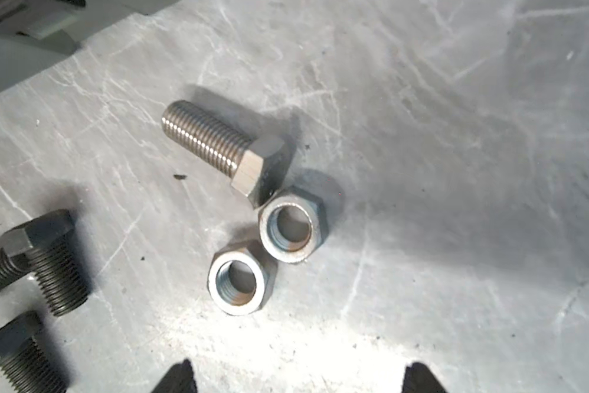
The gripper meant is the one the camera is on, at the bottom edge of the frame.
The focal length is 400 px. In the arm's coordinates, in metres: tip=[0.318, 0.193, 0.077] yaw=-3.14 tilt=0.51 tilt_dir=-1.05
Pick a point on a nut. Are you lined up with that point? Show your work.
Nut: pixel (288, 245)
Going straight down, the gripper lands at: (336, 291)
Error right in the picture ≈ -0.017 m
Error up in the picture ≈ 0.018 m
Picture right, in the arm's axes = (cos(yaw), sin(yaw)) = (cos(-3.14), sin(-3.14)) = (-1.000, -0.002)
Picture up, in the arm's axes = (-sin(yaw), cos(yaw)) = (0.002, -1.000)
Move = error right × picture right + error up × picture up = -0.017 × (-1.000, -0.002) + 0.018 × (0.002, -1.000) = (0.017, -0.018) m
Target = tip + move = (0.318, 0.193) + (0.017, -0.018) = (0.335, 0.175) m
Distance to move = √(0.017² + (-0.018)²) = 0.025 m
Lined up (within 0.02 m)? 0.025 ≥ 0.02, so no
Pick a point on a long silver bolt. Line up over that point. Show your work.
Long silver bolt: pixel (253, 161)
Going straight down, the gripper lands at: (336, 291)
Error right in the picture ≈ -0.025 m
Error up in the picture ≈ 0.048 m
Picture right, in the arm's axes = (cos(yaw), sin(yaw)) = (cos(-3.14), sin(-3.14)) = (-1.000, -0.002)
Picture up, in the arm's axes = (-sin(yaw), cos(yaw)) = (0.002, -1.000)
Move = error right × picture right + error up × picture up = -0.025 × (-1.000, -0.002) + 0.048 × (0.002, -1.000) = (0.025, -0.048) m
Target = tip + move = (0.318, 0.193) + (0.025, -0.048) = (0.343, 0.145) m
Distance to move = √(0.025² + (-0.048)²) = 0.054 m
Lined up before the move (within 0.02 m)? 0.054 ≥ 0.02, so no
